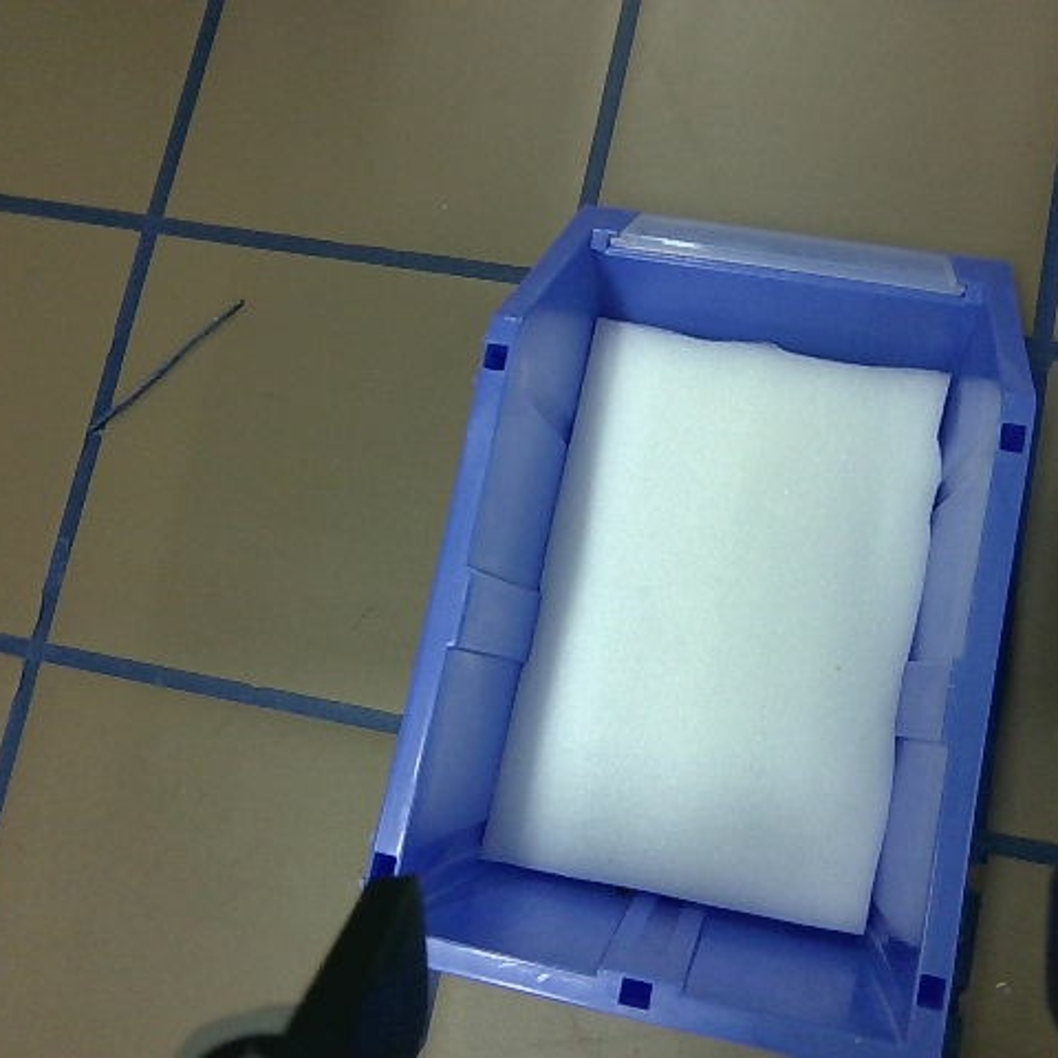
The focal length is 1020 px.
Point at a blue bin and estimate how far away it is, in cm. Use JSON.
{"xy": [660, 959], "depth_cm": 36.7}
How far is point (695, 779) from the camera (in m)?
0.46
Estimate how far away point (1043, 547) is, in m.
0.49
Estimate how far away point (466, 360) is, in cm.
53.4
